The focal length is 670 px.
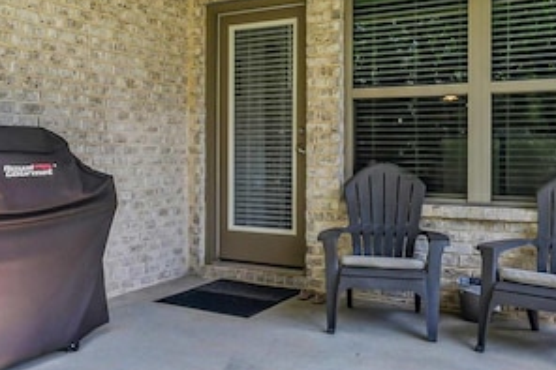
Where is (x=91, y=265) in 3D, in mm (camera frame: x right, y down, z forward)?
(-1026, 440, 3626)

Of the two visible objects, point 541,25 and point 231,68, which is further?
point 231,68

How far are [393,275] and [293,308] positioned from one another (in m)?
0.84

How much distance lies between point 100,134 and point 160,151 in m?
0.72

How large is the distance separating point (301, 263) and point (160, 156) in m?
1.36

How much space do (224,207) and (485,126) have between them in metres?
2.12

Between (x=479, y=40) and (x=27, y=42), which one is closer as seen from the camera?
(x=27, y=42)

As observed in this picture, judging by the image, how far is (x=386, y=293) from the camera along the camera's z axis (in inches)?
194

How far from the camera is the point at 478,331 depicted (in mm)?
4097

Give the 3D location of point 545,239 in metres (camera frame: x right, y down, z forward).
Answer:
(1.52, 0.29, 4.18)

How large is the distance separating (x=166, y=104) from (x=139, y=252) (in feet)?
3.88

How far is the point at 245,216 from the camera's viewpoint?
552 cm

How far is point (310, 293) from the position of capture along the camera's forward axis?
5018 millimetres

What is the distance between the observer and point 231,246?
5.56 meters

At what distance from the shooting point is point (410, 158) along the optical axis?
4881 mm

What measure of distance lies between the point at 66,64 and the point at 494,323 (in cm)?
314

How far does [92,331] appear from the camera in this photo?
152 inches

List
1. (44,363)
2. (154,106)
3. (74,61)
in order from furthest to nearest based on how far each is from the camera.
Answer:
(154,106) > (74,61) > (44,363)

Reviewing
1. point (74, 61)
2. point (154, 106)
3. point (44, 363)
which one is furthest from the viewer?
point (154, 106)

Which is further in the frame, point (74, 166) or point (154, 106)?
point (154, 106)

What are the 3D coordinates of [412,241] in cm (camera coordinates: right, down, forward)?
(85, 35, 456)

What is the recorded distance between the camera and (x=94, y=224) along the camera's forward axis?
359cm

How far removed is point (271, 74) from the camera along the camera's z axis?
5.34m
